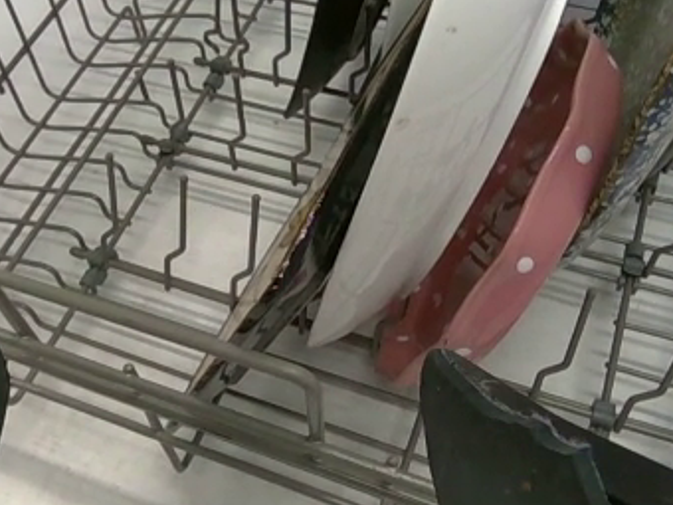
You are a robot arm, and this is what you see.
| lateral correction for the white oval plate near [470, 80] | right |
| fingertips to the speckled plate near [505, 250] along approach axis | 11.4 cm |
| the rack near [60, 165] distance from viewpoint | 55.5 cm |
